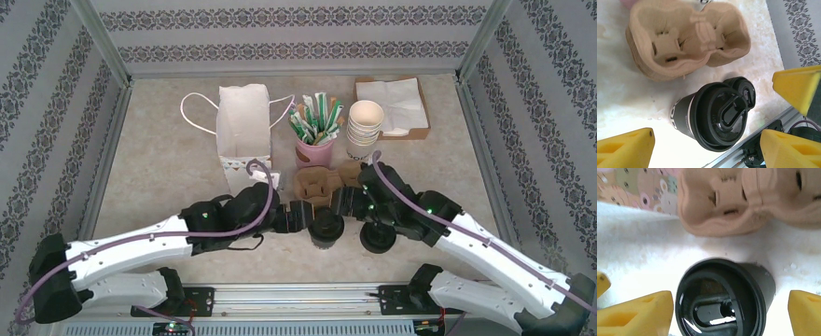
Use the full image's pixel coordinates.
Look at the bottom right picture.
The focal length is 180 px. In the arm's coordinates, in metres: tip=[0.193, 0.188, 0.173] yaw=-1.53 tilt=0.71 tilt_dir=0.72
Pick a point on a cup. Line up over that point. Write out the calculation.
Cup: pixel (725, 298)
Where the gripper would land: (789, 266)
Gap right in the picture ≈ -0.028 m
Gap up in the picture ≈ -0.014 m
Picture right, in the arm's axes = (cos(yaw), sin(yaw)) = (cos(-1.53), sin(-1.53)) = (0.041, -0.999)
Picture up, in the arm's axes = (-sin(yaw), cos(yaw)) = (0.999, 0.041)
Move = gap right × picture right + gap up × picture up = -0.028 × (0.041, -0.999) + (-0.014) × (0.999, 0.041) = (-0.015, 0.027) m
Goal = tip + move = (0.193, 0.188) + (-0.015, 0.027) = (0.178, 0.215) m
Length of the move = √((-0.015)² + 0.027²) = 0.031 m
Lined up before the move (within 0.02 m)? 0.031 ≥ 0.02, so no
